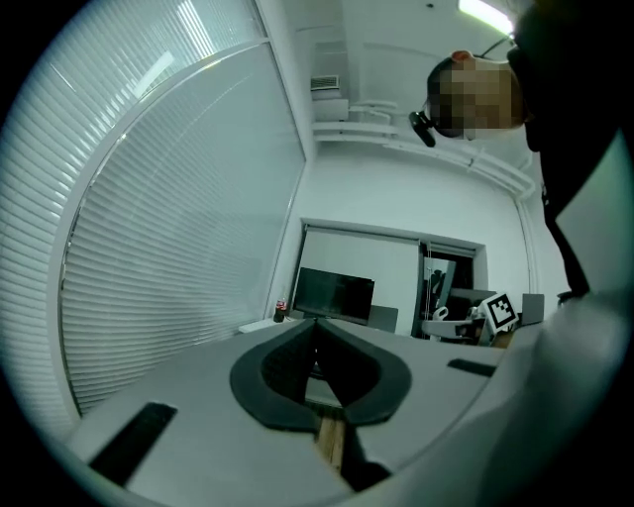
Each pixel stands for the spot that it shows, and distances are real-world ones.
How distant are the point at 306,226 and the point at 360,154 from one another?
1225 mm

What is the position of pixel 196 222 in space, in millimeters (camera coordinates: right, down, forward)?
(-465, -106, 491)

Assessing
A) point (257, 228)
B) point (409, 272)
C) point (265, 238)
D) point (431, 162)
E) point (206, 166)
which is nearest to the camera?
point (206, 166)

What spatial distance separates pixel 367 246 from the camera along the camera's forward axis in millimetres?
1540

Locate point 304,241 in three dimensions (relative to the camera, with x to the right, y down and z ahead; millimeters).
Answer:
(-127, -99, 1787)

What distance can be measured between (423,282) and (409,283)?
218mm

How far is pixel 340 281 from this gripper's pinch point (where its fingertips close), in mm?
1089

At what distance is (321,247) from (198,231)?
123.4 cm

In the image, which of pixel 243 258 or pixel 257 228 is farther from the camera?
pixel 257 228

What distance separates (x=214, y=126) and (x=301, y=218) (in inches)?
47.65

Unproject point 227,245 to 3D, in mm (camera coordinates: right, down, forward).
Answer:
(-438, -21, 681)

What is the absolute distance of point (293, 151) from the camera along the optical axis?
1.198 metres

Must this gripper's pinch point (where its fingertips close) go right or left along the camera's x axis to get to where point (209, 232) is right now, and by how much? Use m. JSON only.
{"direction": "left", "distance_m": 0.464}

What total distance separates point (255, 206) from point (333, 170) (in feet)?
4.225

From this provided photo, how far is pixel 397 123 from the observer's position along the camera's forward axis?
1.427 metres

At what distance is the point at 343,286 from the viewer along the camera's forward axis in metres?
1.148

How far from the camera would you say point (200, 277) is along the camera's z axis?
1.772ft

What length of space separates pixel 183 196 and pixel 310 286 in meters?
1.029

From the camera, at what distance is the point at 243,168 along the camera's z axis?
0.682 metres

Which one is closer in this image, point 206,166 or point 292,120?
point 206,166

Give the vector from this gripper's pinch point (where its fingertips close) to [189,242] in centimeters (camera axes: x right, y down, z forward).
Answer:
(-48.9, -8.1, 36.3)

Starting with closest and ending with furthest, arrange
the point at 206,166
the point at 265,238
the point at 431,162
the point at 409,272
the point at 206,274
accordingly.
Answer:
the point at 206,166
the point at 206,274
the point at 265,238
the point at 409,272
the point at 431,162

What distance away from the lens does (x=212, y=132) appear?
441mm

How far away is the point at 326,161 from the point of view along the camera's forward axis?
1.802 m

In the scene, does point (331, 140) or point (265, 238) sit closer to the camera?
point (265, 238)

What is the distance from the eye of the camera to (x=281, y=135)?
94.8cm

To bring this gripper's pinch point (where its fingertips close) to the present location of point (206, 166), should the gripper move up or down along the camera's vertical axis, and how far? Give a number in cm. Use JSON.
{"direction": "up", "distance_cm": 38.5}
